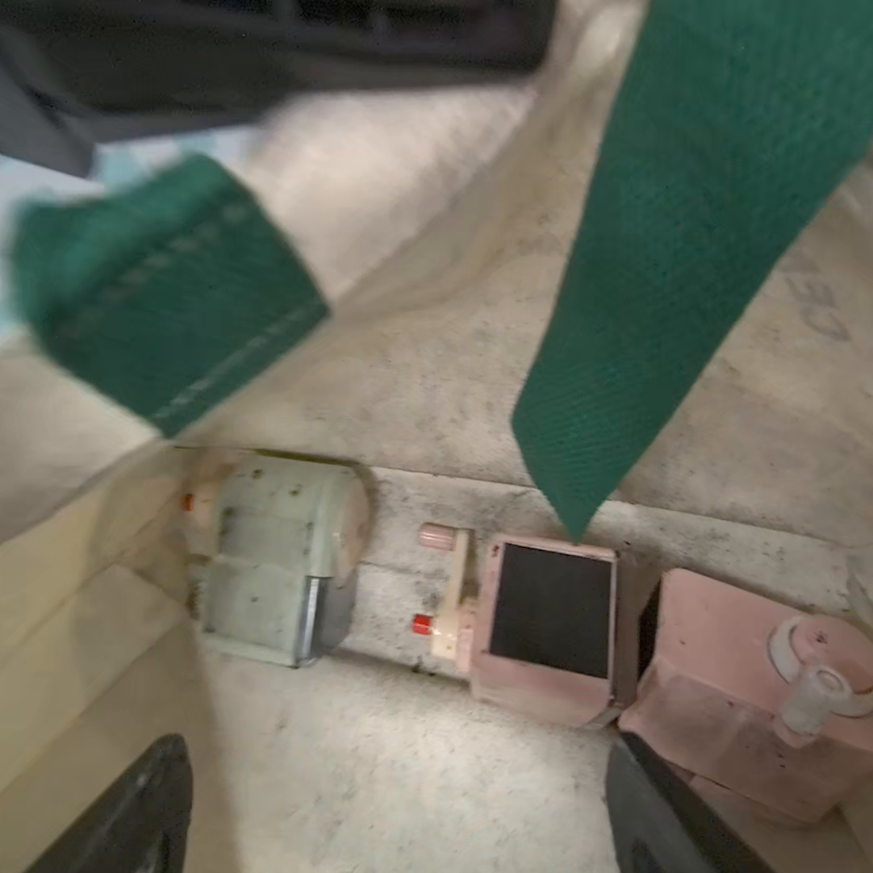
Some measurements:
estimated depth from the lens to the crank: 19.1 cm.
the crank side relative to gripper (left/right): Right.
